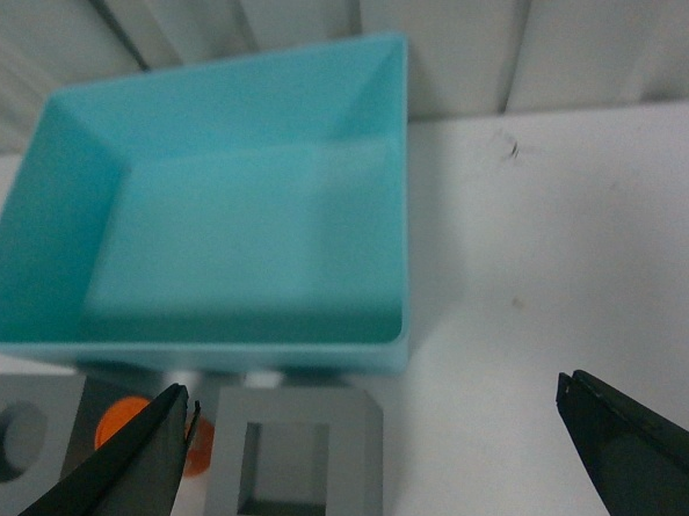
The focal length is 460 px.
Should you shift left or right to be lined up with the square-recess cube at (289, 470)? left
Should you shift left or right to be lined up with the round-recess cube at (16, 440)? left
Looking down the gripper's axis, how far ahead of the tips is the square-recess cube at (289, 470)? around 10.0 centimetres
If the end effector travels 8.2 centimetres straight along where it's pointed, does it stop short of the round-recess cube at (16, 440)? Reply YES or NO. YES
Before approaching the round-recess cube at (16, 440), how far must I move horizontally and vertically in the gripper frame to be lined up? left: 21.6 centimetres, down: 18.1 centimetres
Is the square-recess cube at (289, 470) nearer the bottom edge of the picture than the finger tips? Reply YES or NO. YES
